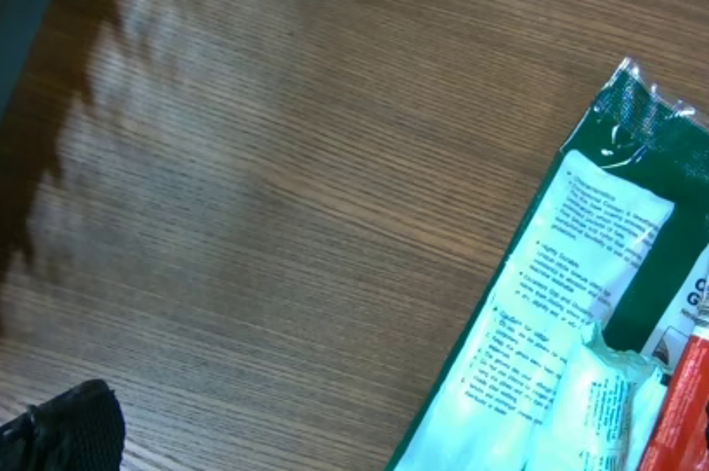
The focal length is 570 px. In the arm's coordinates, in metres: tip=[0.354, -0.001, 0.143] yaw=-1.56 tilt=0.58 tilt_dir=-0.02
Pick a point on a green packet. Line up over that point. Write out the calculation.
Green packet: pixel (659, 191)
Where the gripper would land: (408, 333)
Error right in the picture ≈ 0.109 m
Error up in the picture ≈ 0.063 m
Picture right, in the arm's axes = (cos(yaw), sin(yaw)) = (cos(-1.56), sin(-1.56)) = (0.011, -1.000)
Picture up, in the arm's axes = (-sin(yaw), cos(yaw)) = (1.000, 0.011)
Move = error right × picture right + error up × picture up = 0.109 × (0.011, -1.000) + 0.063 × (1.000, 0.011) = (0.064, -0.108) m
New position = tip + move = (0.354, -0.001) + (0.064, -0.108) = (0.418, -0.109) m
Length of the move = √(0.064² + (-0.108)²) = 0.126 m
Lined up before moving (within 0.02 m)? 0.126 ≥ 0.02, so no
